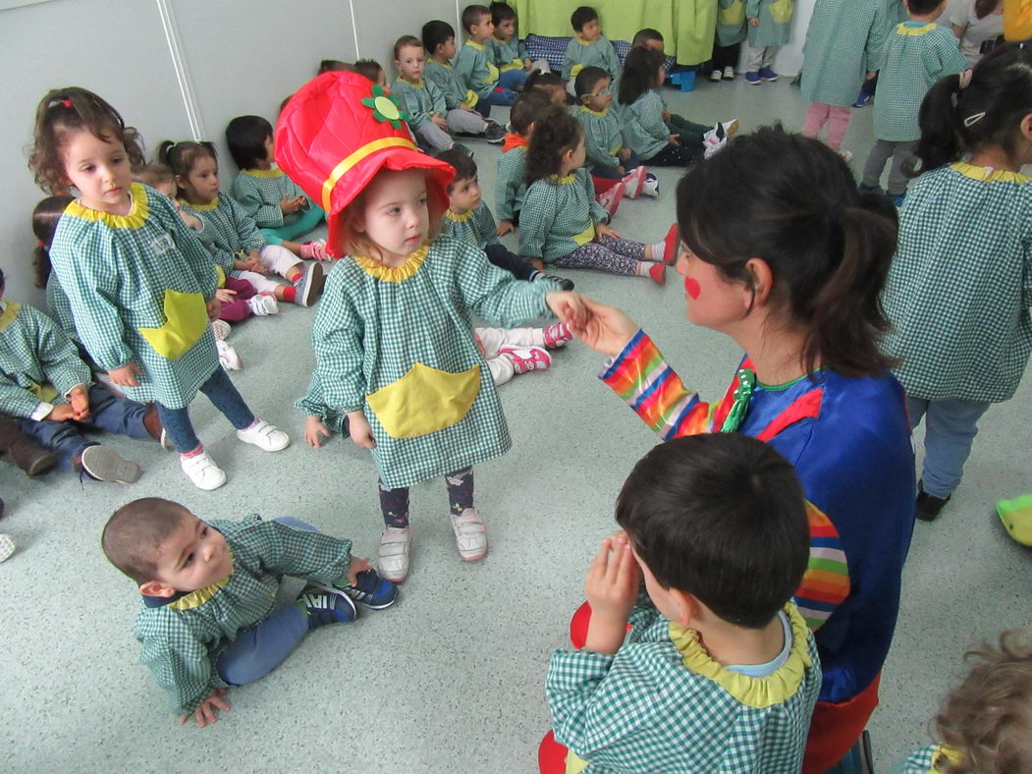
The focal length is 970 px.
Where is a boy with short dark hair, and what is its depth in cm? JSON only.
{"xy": [229, 594], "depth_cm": 181.7}
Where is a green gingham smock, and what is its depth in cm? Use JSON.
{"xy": [419, 354], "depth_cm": 183.7}
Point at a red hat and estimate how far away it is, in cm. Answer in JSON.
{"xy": [348, 142], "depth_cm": 165.4}
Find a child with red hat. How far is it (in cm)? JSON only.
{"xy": [404, 307], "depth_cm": 179.9}
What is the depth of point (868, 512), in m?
1.269
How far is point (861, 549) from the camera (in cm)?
128.7
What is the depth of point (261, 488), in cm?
234.3
